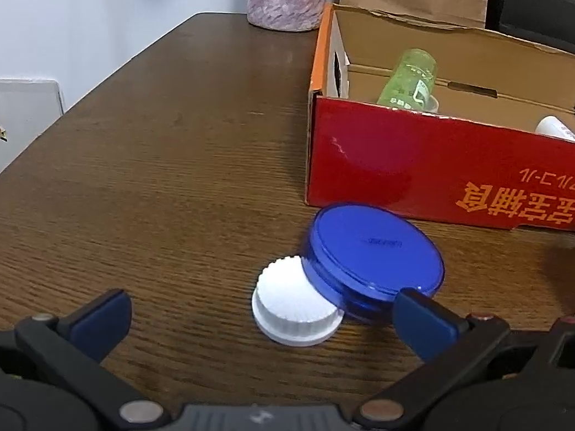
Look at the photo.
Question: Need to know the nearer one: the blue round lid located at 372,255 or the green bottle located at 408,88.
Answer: The blue round lid is closest.

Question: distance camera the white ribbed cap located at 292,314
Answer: Its depth is about 15.9 centimetres.

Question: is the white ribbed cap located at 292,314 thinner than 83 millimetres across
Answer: yes

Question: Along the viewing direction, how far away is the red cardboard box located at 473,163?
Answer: Close to 19.4 centimetres.

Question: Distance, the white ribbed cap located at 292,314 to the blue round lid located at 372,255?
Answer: About 4.3 centimetres.

